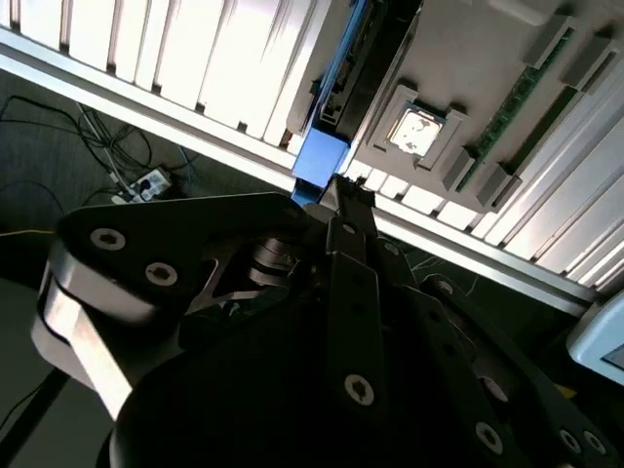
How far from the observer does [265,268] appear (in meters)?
0.112

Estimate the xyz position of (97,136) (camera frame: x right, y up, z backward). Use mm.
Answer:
(-693, 312, -1243)

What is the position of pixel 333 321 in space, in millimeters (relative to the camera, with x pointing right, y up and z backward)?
(5, -18, -78)

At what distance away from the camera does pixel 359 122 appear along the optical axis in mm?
178

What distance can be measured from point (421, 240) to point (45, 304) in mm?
353

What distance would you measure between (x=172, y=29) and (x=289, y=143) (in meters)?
0.130

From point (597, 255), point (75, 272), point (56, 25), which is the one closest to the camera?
point (75, 272)

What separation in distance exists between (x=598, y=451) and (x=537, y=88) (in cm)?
29.2

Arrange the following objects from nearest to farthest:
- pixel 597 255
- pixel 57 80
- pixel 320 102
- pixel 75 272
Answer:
pixel 75 272, pixel 320 102, pixel 57 80, pixel 597 255

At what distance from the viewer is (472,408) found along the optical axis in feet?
0.234

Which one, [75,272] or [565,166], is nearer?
[75,272]

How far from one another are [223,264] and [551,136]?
33.2 centimetres

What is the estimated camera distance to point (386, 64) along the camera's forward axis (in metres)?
0.164

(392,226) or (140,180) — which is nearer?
(392,226)

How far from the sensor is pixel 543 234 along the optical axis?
37.6cm

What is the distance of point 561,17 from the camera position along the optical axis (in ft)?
0.855

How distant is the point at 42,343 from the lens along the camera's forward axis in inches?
3.36

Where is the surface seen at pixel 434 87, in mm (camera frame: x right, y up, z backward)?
(98, 115, -304)

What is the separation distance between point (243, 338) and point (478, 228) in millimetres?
353

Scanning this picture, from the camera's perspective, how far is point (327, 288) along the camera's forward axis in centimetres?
9.0

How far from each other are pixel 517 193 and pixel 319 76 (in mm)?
210

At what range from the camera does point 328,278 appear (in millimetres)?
93

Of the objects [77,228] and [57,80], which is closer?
[77,228]
